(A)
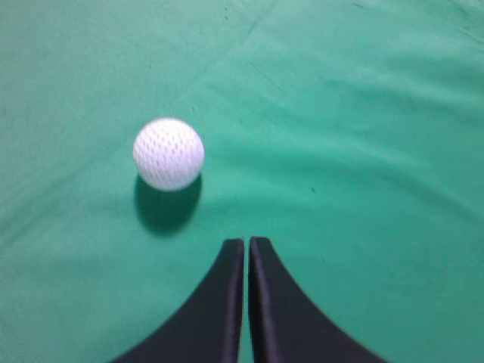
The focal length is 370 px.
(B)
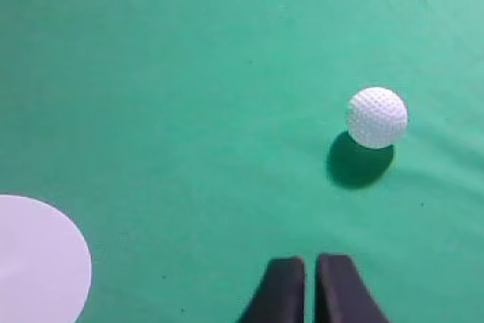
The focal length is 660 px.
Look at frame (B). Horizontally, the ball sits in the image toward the right.
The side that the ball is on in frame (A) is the left.
